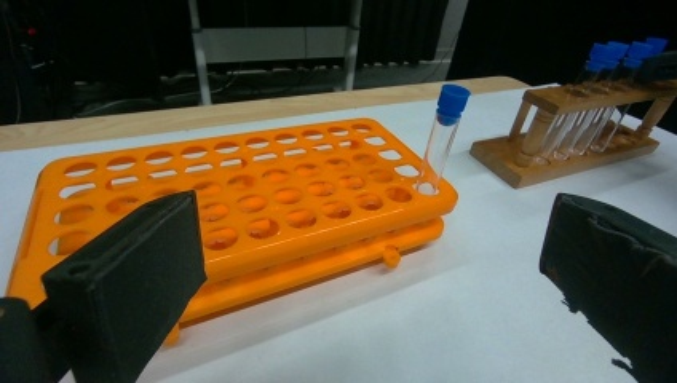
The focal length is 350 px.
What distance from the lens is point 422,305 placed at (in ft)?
0.71

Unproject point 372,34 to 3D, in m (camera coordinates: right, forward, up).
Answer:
(0.228, 2.310, 1.057)

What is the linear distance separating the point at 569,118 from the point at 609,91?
44mm

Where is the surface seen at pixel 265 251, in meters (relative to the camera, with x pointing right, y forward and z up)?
(-0.038, 0.181, -0.031)

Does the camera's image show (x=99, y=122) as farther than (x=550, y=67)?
No

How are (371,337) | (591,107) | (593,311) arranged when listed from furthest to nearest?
(591,107) → (371,337) → (593,311)

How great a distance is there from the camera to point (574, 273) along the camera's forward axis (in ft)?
0.25

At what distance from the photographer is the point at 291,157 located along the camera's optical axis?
9.88 inches

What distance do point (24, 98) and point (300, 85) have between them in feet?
4.28

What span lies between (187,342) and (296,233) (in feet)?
0.27

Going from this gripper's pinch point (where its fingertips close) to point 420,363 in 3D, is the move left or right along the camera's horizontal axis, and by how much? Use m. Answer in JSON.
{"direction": "right", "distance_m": 0.035}

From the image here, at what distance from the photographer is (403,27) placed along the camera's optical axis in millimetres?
2387

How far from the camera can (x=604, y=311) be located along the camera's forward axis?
0.229ft

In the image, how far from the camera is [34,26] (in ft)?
4.94

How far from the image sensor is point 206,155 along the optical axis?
241mm

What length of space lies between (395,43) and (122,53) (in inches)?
66.97

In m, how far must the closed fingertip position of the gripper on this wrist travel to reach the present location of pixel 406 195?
0.12

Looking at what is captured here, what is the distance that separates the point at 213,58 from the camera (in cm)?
159.6

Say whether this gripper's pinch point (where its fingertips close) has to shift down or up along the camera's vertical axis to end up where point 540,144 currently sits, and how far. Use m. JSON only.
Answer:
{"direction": "up", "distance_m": 0.052}

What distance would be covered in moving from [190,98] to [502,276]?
191.7 cm

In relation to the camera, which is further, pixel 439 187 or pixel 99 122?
pixel 99 122

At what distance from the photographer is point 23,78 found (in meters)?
1.09

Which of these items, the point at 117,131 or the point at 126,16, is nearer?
the point at 117,131

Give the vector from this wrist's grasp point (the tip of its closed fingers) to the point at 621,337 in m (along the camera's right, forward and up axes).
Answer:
(0.045, -0.047, -0.021)

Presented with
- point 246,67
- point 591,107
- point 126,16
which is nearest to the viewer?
point 591,107

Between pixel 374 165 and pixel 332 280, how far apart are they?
0.283 ft

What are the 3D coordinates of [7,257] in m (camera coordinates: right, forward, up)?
(-0.207, 0.215, -0.041)
